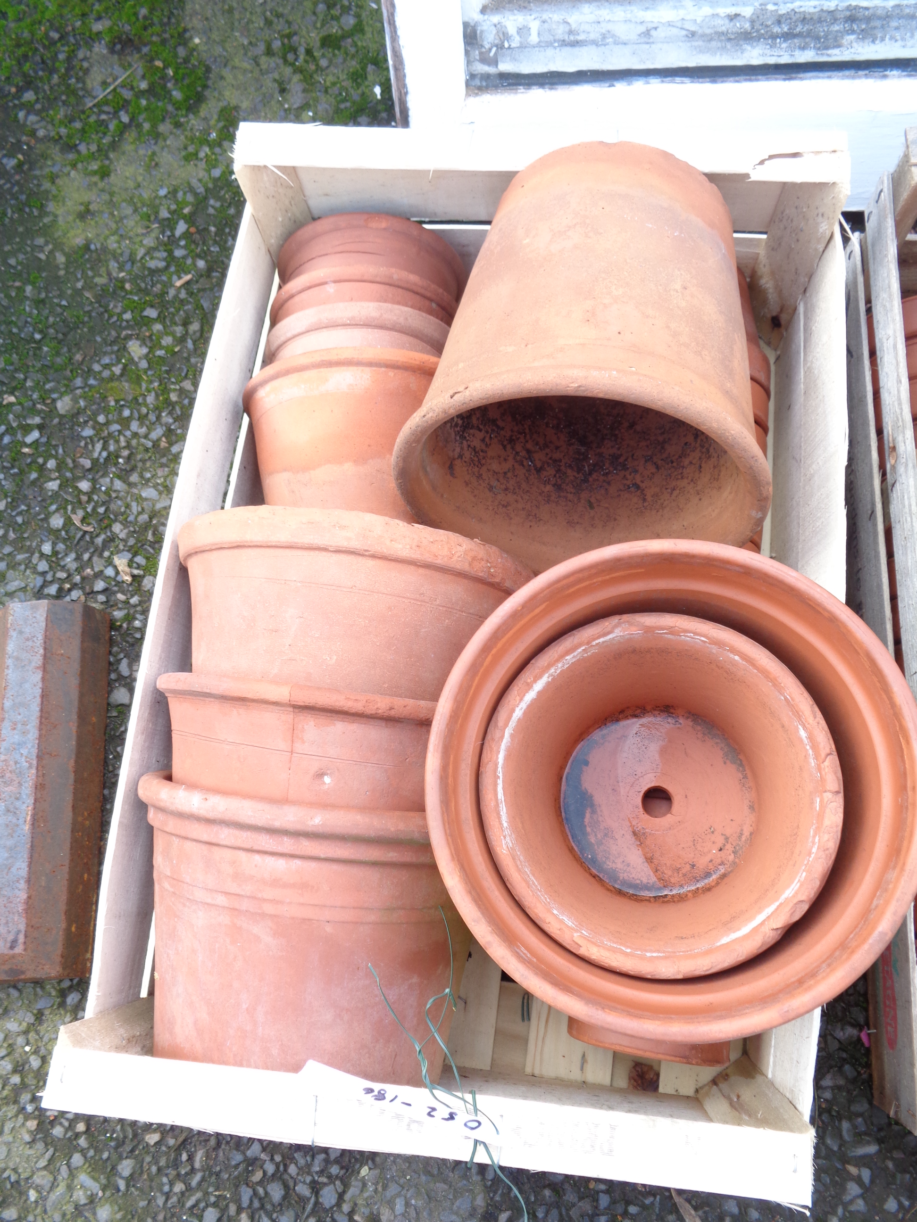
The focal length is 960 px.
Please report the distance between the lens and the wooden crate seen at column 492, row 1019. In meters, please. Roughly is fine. About 0.58 meters from the camera.
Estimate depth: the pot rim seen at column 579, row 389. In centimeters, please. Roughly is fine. Close to 43 centimeters.
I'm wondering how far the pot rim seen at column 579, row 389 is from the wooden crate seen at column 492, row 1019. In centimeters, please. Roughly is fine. Straight line: 38 centimeters.
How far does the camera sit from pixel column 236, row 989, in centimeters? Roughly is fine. Its depth is about 47 centimeters.
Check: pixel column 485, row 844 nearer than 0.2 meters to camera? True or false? false
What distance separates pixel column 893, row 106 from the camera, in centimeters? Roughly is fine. It's 69 centimeters away.
